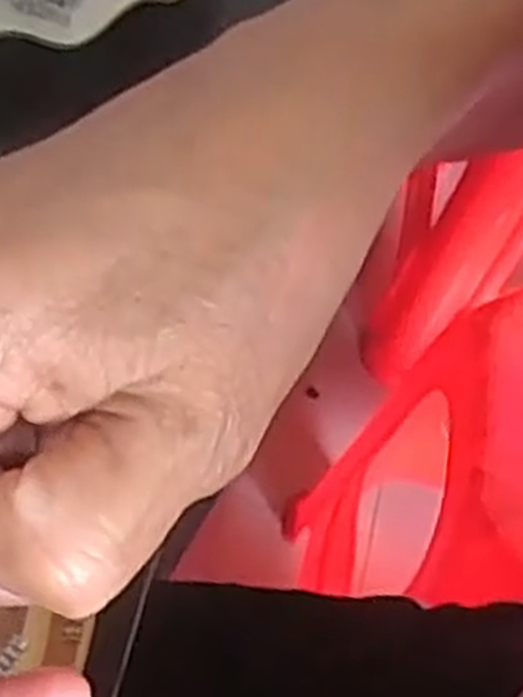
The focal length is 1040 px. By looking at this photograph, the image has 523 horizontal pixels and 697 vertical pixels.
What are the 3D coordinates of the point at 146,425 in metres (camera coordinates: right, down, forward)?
(-0.018, 0.012, 0.163)

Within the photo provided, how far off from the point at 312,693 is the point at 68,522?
0.384 metres

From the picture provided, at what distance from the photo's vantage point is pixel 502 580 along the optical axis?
619 millimetres

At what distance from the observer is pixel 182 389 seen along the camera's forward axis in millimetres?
163

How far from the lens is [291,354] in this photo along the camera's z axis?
0.588 feet

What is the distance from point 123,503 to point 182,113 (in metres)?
0.067

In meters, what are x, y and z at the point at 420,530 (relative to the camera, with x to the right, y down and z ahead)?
(0.159, 0.186, 1.070)

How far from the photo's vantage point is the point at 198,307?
0.163m

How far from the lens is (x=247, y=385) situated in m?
0.170

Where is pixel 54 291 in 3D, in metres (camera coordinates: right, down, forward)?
(-0.032, -0.009, 0.157)

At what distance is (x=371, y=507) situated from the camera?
106.8 centimetres

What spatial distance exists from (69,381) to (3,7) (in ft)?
0.877

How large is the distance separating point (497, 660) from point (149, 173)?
397mm

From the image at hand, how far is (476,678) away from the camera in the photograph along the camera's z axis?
0.499 m

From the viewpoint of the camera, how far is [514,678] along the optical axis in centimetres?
49.5

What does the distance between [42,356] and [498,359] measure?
570mm

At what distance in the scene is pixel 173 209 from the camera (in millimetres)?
166
